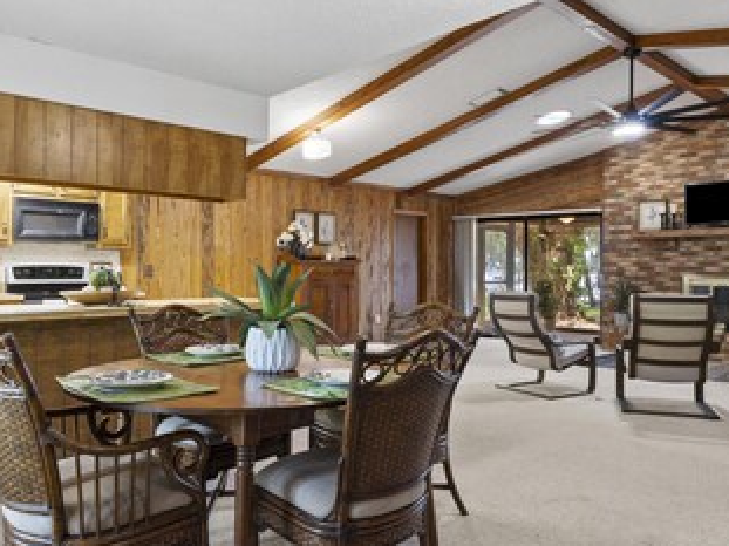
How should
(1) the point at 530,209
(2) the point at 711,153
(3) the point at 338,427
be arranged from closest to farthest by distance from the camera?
1. (3) the point at 338,427
2. (2) the point at 711,153
3. (1) the point at 530,209

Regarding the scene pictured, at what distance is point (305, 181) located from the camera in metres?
8.61

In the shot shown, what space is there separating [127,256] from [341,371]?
184 inches

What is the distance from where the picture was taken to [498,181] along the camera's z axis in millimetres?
10543

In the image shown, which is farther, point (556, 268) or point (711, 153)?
point (556, 268)

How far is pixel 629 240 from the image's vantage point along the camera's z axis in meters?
8.87

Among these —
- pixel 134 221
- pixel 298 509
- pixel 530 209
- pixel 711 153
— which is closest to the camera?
pixel 298 509

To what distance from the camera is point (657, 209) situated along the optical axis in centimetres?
860

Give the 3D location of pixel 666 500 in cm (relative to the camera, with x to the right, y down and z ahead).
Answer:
(147, 111, 315)

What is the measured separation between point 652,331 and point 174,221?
4778 millimetres

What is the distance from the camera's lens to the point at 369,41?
11.6 ft

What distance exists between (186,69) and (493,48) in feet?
9.34

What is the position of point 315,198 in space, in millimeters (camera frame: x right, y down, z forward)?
(-683, -1028, 8749)

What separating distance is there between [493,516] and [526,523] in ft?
0.49

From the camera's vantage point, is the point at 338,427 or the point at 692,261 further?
the point at 692,261

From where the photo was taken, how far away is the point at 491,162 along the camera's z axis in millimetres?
9386

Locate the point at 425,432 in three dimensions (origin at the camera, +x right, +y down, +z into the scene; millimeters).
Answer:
(183, 483, 1951)

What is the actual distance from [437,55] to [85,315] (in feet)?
11.2

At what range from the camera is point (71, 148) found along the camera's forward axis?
12.3 feet

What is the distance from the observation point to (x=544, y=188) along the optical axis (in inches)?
397

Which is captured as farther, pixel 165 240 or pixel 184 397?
pixel 165 240

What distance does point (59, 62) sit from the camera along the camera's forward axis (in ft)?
12.0

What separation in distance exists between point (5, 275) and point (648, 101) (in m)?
7.42
